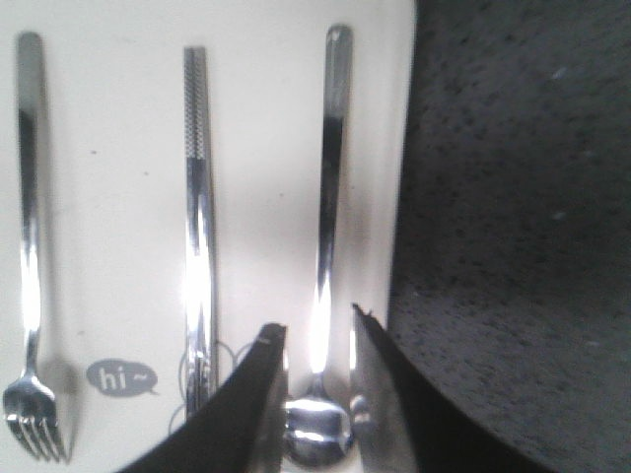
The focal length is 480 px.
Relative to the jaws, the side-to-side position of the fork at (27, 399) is 12.3 cm to the left.
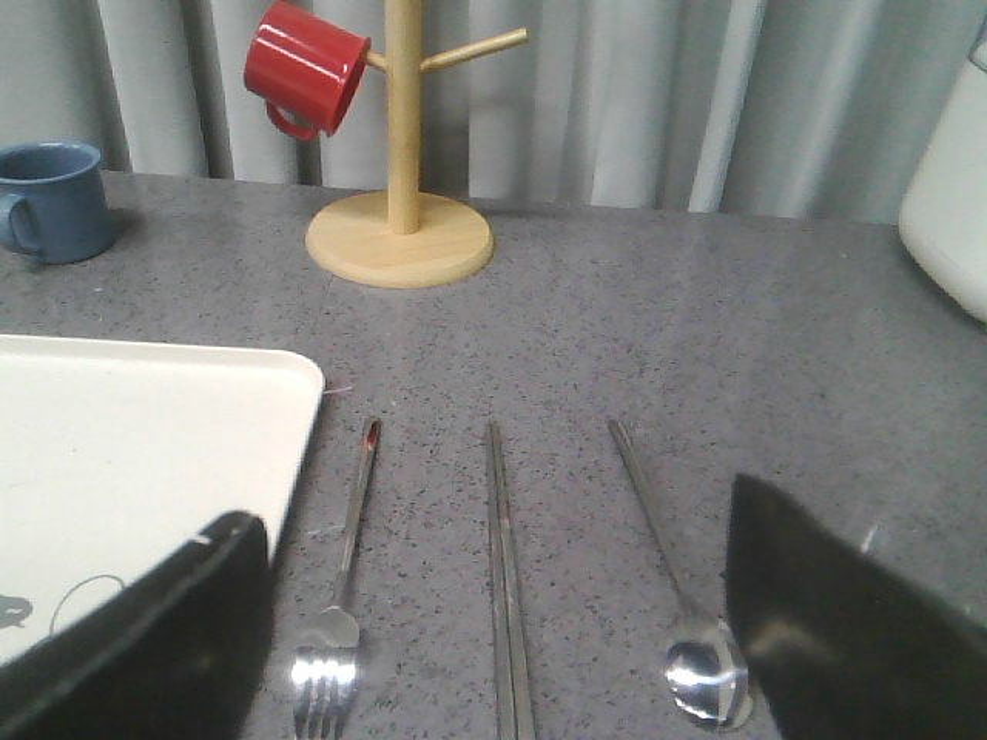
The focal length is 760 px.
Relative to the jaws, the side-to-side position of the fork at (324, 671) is 7.1 cm to the left.
